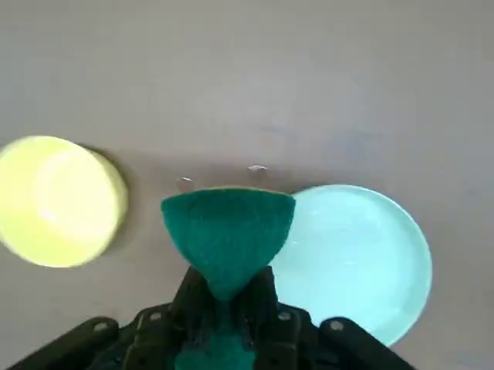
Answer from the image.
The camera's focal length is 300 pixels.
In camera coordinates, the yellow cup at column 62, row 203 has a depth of 0.303m.
